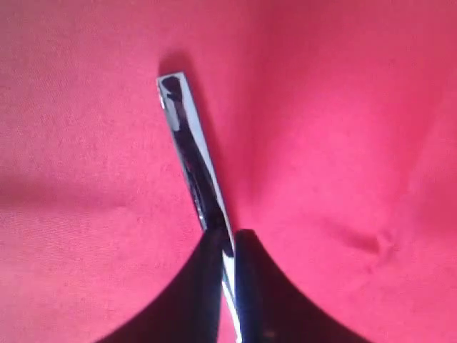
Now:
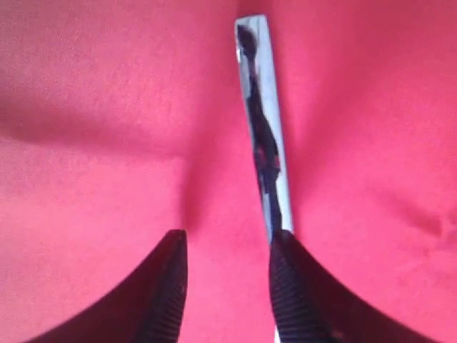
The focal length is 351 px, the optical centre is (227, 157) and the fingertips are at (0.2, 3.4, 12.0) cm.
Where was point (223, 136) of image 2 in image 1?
[163, 186]
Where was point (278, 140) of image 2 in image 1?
[213, 178]
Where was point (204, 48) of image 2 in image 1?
[132, 106]
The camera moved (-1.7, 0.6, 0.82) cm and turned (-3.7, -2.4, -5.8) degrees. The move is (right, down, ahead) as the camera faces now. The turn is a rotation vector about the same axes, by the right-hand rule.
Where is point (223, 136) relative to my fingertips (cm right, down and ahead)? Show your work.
Match in image 1: (163, 186)
Lens distortion: small
With the camera's turn undone = (163, 186) rotated by (3.7, 2.4, 5.8) degrees = (177, 157)
Disparity in x = 177 - 223 = -46 px
Pixels from centre = 177 - 227 = -50 px
Depth = (focal length * move right - pixels from centre * move ahead) / disparity = (351 * (-1.7) - (-50) * 0.82) / (-46) = (-596.7 - (-41)) / (-46) = -555.7 / (-46) = 12.1 cm
Right of the camera = (x - centre x) * depth / focal length = (223 - 227) * 12.1 / 351 = -0.1 cm
Down from the camera = (y - centre y) * depth / focal length = (136 - 157) * 12.1 / 351 = -0.7 cm
From the fingertips = (right, down, depth) - fingertips = (-0.1, -0.7, 12.1) - (0.2, 3.4, 12.0) = (-0.3, -4.1, 0.1) cm
Would the fingertips close on that exact spot? no
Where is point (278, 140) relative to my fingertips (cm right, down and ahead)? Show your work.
Match in image 1: (213, 178)
Lens distortion: small
With the camera's turn undone = (213, 178) rotated by (3.7, 2.4, 5.8) degrees = (227, 155)
Disparity in x = 227 - 278 = -51 px
Pixels from centre = 227 - 227 = 0 px
Depth = (focal length * move right - pixels from centre * move ahead) / disparity = (351 * (-1.7) - 0 * 0.82) / (-51) = (-596.7 - 0) / (-51) = -596.7 / (-51) = 11.7 cm
Right of the camera = (x - centre x) * depth / focal length = (278 - 227) * 11.7 / 351 = 1.7 cm
Down from the camera = (y - centre y) * depth / focal length = (140 - 157) * 11.7 / 351 = -0.6 cm
From the fingertips = (right, down, depth) - fingertips = (1.7, -0.6, 11.7) - (0.2, 3.4, 12.0) = (1.5, -4.0, -0.3) cm
Would the fingertips close on that exact spot? no
